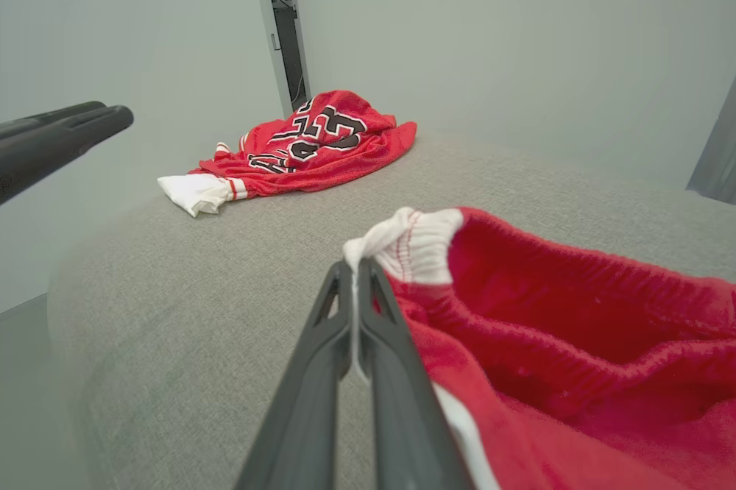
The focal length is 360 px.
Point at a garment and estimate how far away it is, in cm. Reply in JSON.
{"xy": [310, 151], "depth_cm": 38.4}
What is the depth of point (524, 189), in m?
0.33
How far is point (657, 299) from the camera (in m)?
0.14
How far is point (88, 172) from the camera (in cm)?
71.2
